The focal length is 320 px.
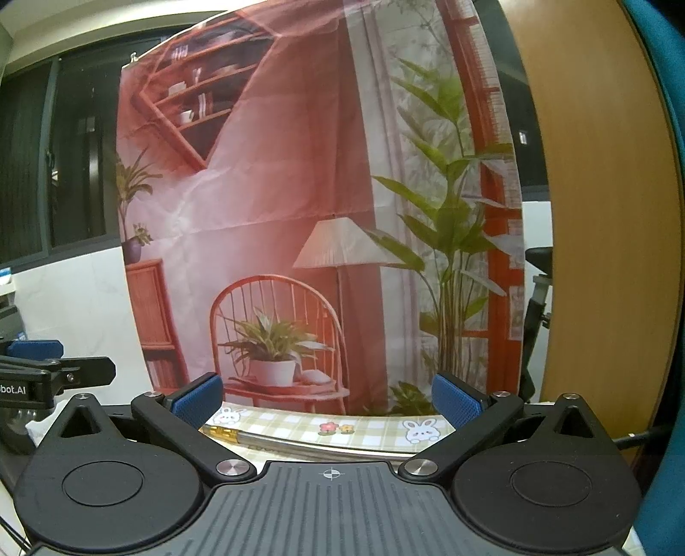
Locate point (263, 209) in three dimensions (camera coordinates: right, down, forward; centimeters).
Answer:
(-17.2, -23.7, 81.0)

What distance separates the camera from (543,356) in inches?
38.85

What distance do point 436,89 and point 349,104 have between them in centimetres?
23.1

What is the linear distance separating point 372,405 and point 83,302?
4.464ft

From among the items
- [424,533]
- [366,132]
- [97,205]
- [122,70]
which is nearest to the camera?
[424,533]

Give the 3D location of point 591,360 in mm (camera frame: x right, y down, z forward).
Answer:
(520, 120, 469)

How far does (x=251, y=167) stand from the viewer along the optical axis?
2.592 feet

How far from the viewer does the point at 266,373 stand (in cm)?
92.0

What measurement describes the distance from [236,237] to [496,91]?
0.809 metres

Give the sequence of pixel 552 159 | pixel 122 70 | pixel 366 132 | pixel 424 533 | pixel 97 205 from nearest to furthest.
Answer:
1. pixel 424 533
2. pixel 552 159
3. pixel 366 132
4. pixel 122 70
5. pixel 97 205

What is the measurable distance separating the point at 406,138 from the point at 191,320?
2.629 feet

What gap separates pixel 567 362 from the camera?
1.741ft

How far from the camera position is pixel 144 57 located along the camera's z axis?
0.765 metres

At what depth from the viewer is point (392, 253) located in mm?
771

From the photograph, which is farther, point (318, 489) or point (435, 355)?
point (435, 355)

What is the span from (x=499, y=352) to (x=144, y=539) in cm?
87.7

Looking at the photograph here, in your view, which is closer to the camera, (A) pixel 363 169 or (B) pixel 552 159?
(B) pixel 552 159

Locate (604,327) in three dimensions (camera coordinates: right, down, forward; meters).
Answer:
(0.521, 0.053, 0.438)

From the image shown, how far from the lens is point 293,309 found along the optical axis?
2.807ft

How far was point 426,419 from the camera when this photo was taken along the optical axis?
64.1 centimetres

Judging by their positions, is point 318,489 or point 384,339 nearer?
point 318,489

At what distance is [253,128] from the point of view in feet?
2.502

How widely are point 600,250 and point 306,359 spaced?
2.525ft
